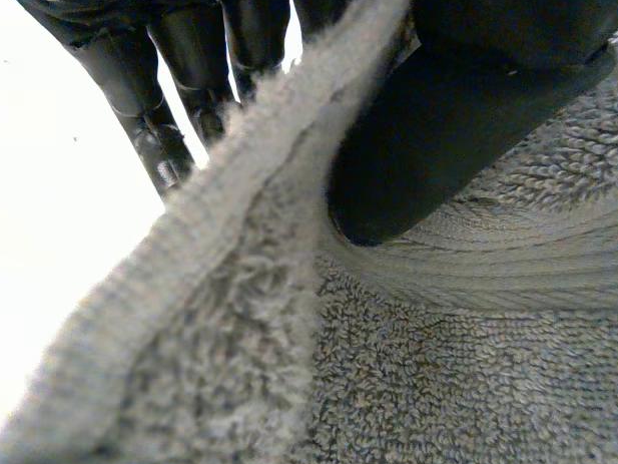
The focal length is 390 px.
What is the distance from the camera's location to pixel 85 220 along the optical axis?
503mm

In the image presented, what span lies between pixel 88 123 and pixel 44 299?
0.226 meters

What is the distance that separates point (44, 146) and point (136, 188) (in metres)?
0.112

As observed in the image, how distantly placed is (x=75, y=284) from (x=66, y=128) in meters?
0.195

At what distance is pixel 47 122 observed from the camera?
1.513 feet

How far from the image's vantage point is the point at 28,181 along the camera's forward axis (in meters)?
0.461

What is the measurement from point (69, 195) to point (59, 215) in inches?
1.08

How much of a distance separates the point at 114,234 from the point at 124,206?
0.039 metres

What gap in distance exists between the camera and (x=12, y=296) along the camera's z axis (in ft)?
1.550

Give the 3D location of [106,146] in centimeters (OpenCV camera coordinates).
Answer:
(-25.7, -10.8, 50.2)

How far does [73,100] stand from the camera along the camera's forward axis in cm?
47.2

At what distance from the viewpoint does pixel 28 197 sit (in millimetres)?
464

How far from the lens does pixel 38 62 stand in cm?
44.7

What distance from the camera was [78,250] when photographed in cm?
50.4

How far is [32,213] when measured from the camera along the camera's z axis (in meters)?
0.469

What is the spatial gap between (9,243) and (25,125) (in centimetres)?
13.8

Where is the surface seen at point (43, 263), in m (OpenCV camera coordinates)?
(-0.328, 0.039, 0.484)

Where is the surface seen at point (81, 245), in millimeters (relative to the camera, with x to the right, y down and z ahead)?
(-292, 17, 505)
